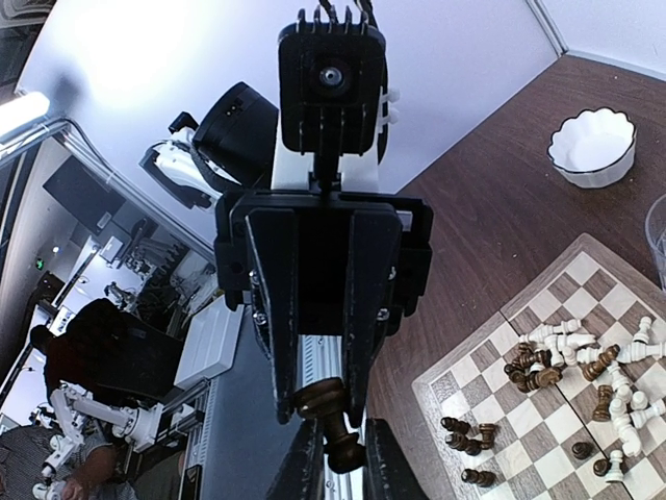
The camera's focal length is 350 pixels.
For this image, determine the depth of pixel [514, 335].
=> 13.8 in
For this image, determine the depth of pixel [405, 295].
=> 7.0 in
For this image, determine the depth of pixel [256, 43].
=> 24.5 in
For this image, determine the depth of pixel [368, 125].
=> 5.0 in
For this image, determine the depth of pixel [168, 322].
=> 131.8 in
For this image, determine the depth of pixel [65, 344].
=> 50.3 in
